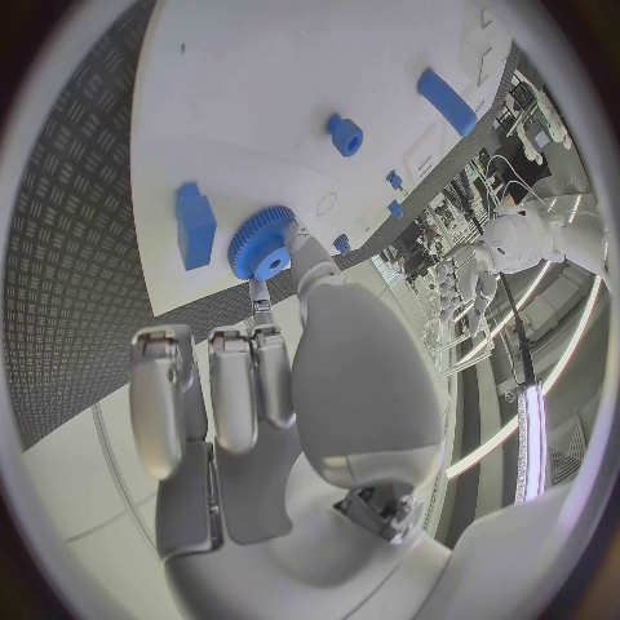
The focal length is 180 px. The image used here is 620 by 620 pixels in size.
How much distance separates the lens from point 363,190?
6.85 inches

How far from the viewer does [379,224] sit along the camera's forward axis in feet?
1.076

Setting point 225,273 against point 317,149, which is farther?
point 225,273

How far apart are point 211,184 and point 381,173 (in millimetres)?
179

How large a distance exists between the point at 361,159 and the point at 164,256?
15.7cm

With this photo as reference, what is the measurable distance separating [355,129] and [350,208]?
14.1cm

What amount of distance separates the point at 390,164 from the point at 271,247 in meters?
0.158

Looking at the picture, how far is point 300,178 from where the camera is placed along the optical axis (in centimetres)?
10.6

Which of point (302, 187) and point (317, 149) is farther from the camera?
point (302, 187)

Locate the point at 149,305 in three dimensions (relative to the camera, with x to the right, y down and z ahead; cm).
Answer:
(-12.2, -0.3, 10.5)

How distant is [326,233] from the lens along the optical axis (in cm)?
20.9

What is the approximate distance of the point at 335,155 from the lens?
104mm

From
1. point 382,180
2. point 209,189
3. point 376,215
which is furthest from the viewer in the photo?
point 376,215

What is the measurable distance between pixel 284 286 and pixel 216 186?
220 mm

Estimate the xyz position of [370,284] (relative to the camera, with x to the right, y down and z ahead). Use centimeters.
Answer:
(53.4, -16.5, 136.5)

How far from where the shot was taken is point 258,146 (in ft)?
0.225

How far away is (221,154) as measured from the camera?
0.060 meters

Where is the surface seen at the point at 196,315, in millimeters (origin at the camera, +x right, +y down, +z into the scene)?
(-117, 5, 169)

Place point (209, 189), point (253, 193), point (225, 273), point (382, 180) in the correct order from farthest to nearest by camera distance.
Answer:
1. point (382, 180)
2. point (225, 273)
3. point (253, 193)
4. point (209, 189)

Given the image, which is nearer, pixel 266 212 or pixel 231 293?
pixel 266 212

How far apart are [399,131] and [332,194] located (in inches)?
3.23

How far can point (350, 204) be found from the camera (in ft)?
0.605

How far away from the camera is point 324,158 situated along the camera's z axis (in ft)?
0.330
